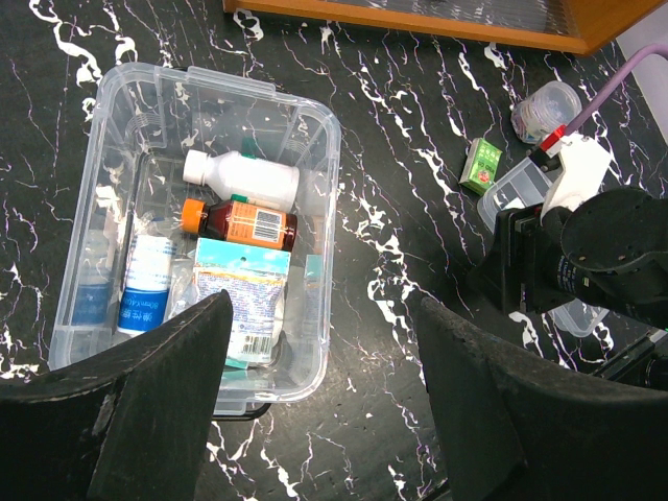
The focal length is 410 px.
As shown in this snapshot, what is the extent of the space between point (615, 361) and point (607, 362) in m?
0.012

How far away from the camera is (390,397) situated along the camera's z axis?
16.15 inches

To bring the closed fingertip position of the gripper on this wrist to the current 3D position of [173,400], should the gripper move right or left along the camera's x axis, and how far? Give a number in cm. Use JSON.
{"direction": "left", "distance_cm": 3.4}

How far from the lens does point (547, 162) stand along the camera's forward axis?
332mm

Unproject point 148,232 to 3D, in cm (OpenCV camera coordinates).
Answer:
(-16.1, -1.9, 36.9)

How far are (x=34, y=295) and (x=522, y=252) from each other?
41.7 centimetres

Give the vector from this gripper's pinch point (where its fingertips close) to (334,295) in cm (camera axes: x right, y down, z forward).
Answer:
(1.0, 2.4, 26.1)

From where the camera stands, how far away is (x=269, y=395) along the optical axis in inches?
10.35

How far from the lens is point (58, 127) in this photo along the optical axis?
1.183 ft

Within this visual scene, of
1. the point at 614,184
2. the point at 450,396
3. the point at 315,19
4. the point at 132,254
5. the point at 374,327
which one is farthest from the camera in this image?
the point at 614,184

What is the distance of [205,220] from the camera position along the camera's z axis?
355mm

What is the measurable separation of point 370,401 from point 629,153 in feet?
1.680

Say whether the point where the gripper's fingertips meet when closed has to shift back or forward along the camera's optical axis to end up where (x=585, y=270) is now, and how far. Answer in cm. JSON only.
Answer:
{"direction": "forward", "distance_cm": 11.0}

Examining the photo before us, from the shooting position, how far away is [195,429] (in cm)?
11.2

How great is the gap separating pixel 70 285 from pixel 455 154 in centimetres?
41.2

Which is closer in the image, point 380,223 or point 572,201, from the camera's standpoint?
point 572,201

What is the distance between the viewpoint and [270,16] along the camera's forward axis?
17.44 inches

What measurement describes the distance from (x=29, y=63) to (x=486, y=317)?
20.38 inches

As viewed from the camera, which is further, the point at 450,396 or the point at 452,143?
the point at 452,143

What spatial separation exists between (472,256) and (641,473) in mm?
440

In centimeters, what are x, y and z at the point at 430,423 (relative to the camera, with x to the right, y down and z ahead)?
(10.7, 17.4, 41.8)

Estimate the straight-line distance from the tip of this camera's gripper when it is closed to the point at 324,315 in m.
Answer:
0.140

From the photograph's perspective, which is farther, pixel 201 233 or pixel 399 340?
pixel 399 340

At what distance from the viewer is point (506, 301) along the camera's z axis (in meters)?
0.381

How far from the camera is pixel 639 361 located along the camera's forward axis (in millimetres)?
508

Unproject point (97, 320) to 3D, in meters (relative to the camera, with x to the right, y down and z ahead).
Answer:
(-0.165, 0.049, 0.293)

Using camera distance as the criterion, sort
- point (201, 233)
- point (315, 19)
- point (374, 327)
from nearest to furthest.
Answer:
point (201, 233) < point (374, 327) < point (315, 19)
